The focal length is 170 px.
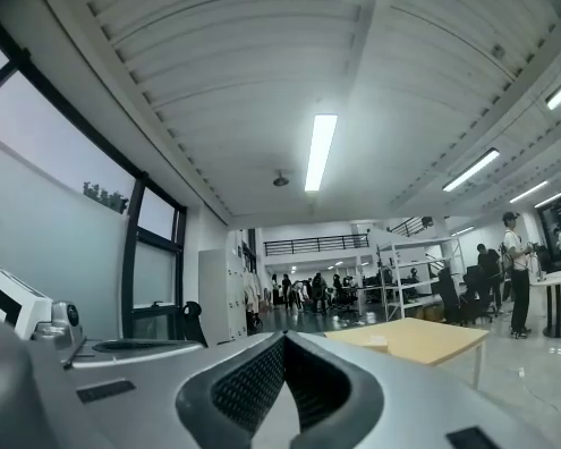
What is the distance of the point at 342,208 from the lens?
3575 millimetres

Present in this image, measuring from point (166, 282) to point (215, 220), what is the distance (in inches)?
55.26

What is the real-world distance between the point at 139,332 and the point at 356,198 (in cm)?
399.7

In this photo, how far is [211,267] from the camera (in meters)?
2.129

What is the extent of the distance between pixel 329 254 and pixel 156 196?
4.828 m

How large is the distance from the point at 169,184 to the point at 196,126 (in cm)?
81.5

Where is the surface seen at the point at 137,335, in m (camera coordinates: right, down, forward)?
(-1.548, 1.115, 1.291)

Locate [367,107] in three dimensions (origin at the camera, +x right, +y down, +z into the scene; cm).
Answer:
(85.1, -120.3, 146.7)

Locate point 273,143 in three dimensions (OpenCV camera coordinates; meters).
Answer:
(-0.082, -0.938, 1.923)

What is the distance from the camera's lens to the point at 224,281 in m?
2.049

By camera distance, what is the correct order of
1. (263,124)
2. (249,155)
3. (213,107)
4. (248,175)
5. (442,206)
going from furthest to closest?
(442,206) → (248,175) → (249,155) → (263,124) → (213,107)

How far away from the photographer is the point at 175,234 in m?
2.267

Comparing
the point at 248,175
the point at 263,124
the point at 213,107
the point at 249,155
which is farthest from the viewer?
the point at 248,175

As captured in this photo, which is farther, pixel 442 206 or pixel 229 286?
pixel 442 206

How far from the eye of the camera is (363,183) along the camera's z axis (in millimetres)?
2771

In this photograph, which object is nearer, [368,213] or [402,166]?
[402,166]

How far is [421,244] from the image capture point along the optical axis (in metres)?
2.903

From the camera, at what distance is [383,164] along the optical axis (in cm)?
230.8

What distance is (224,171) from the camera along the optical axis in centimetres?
231.2

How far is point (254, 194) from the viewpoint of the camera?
2.935 metres

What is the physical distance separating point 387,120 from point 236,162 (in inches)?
73.03

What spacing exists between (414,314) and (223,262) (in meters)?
3.485

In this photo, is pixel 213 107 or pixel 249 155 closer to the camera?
pixel 213 107
